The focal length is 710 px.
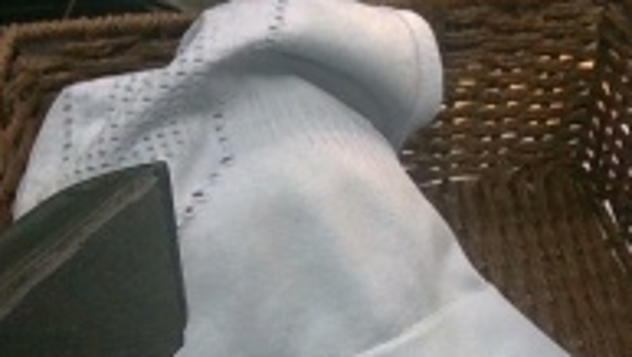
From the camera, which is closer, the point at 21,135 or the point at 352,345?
the point at 352,345

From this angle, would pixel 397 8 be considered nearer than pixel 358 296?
No

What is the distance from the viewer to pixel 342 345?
0.750 ft

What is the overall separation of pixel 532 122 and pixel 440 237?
0.367 feet

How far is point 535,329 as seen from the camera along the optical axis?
29.9 centimetres

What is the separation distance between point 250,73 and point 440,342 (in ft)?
0.377

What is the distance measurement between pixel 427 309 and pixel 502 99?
0.133m

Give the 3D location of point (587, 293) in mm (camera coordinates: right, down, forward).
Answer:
(128, 55, 321)

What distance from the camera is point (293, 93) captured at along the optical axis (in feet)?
0.779

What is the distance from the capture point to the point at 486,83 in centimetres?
33.5

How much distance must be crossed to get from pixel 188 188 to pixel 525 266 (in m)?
0.188

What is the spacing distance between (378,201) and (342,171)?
0.058ft

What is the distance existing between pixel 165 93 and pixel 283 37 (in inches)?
1.46

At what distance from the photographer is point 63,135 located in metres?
0.226

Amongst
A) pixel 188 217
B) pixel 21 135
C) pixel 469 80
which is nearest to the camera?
pixel 188 217

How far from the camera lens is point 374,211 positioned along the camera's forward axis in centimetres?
24.0

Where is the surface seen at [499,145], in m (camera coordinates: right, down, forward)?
(0.096, -0.017, 0.362)

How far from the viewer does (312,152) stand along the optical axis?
23.3 centimetres

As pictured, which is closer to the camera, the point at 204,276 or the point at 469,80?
the point at 204,276

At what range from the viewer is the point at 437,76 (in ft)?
0.910

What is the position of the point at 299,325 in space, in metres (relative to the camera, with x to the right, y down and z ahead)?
(-0.004, 0.045, 0.224)

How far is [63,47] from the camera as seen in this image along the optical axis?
300mm

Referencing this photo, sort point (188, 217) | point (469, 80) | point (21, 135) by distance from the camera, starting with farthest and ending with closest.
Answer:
point (469, 80) → point (21, 135) → point (188, 217)
